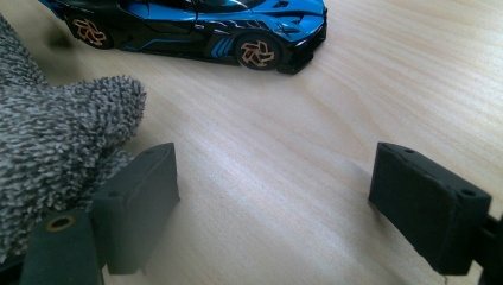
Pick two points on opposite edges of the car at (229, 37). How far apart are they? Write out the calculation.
True size ~ 13.5 cm
Endpoints: (75, 37), (325, 37)
Apparent size = 325 - 75 = 250 px
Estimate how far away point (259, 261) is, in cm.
9.0
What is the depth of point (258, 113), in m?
0.120
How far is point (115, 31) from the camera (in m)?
0.131
